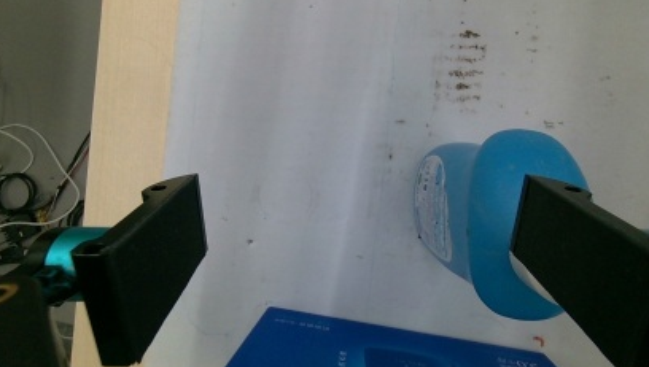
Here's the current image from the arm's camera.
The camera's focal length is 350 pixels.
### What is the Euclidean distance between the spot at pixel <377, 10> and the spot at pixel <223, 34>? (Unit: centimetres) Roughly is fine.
Approx. 14 cm.

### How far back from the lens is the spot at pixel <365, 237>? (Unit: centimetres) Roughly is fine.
Approx. 31 cm.

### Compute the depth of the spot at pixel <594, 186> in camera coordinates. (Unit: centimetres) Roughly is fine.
Approx. 29 cm.

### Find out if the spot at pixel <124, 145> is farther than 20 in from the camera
No.

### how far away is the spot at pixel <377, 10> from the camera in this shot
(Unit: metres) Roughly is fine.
Approx. 0.30 m.

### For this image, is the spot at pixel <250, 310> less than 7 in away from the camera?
No.

